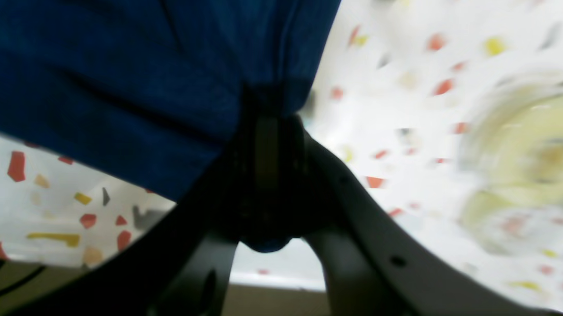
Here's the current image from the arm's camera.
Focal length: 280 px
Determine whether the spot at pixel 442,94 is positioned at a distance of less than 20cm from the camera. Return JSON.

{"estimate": true}

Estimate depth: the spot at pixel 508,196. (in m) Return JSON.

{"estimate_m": 0.153}

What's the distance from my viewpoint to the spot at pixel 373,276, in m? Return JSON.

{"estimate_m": 0.055}

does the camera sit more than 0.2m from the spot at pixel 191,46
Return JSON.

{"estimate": false}

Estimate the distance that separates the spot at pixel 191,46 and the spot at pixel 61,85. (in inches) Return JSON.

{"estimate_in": 2.6}

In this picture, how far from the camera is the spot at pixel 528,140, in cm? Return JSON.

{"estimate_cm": 14.3}

